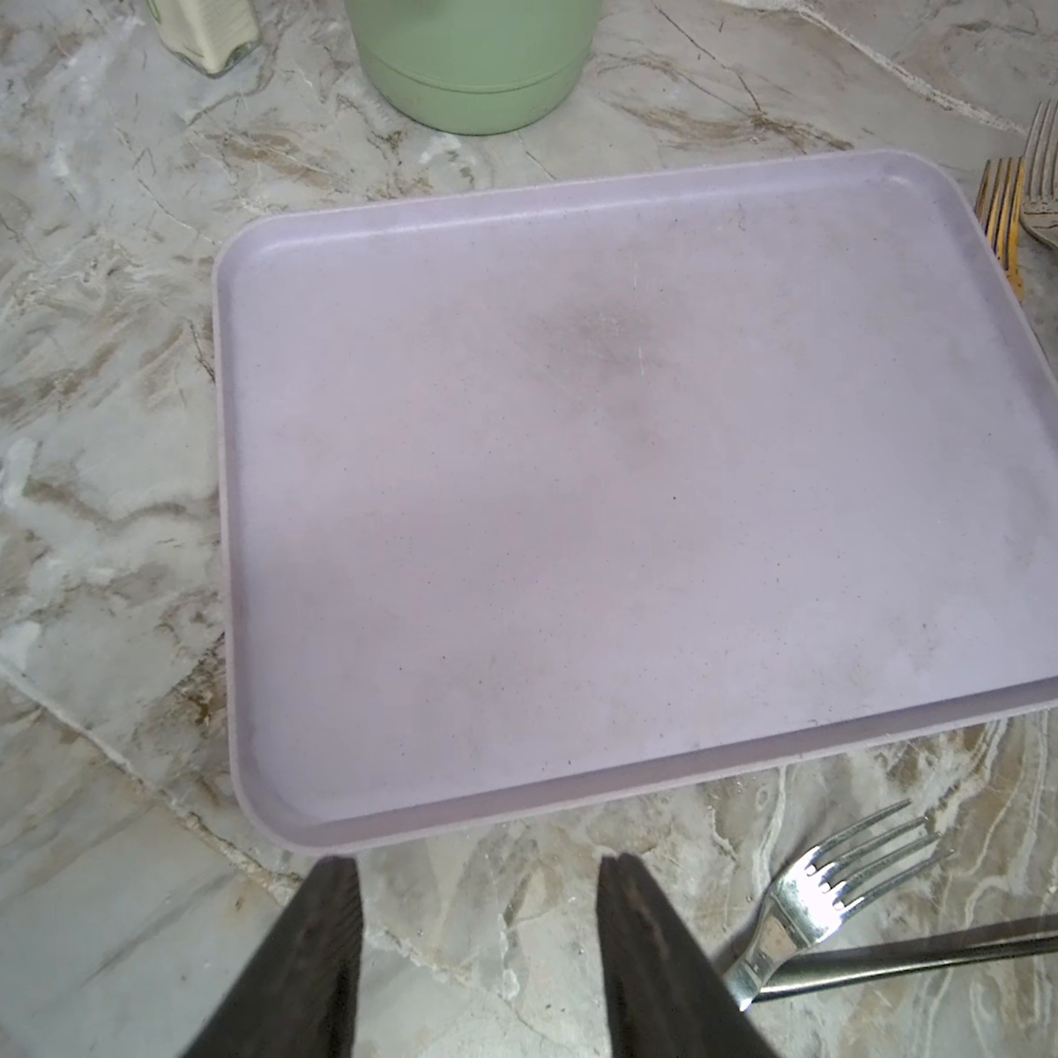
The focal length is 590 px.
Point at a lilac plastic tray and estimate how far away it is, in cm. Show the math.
Position in the image: (669, 504)
Edges: (228, 549), (1057, 388)
Apparent size = √((1057 - 228)² + (549 - 388)²) = 844 px
Physical size ≈ 39.2 cm
Distance = focal length · physical size / apparent size = 590 · 39.2 / 844 = 27.4 cm
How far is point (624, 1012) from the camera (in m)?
0.08
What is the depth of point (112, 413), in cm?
26.2
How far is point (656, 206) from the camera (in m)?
0.31
